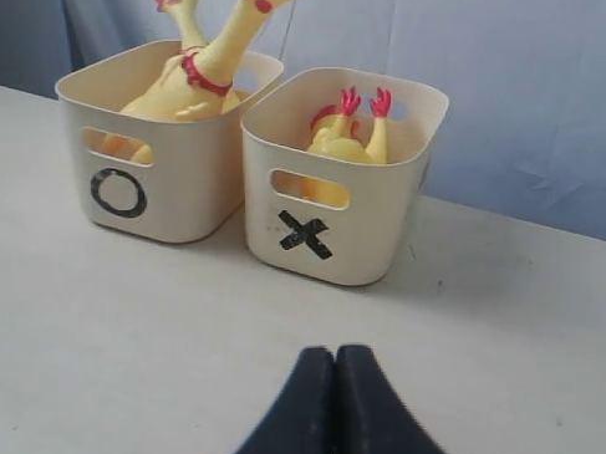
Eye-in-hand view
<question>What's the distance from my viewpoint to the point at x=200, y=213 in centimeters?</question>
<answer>63.3</answer>
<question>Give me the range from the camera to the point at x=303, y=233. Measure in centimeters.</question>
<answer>58.1</answer>
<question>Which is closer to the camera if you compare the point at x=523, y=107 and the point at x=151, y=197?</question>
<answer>point at x=151, y=197</answer>
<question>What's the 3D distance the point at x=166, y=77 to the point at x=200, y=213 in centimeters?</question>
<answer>13.7</answer>
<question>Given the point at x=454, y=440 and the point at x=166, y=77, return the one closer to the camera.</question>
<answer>point at x=454, y=440</answer>
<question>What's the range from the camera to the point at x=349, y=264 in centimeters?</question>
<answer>58.6</answer>
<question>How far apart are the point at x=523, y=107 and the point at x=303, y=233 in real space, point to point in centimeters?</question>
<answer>40.3</answer>
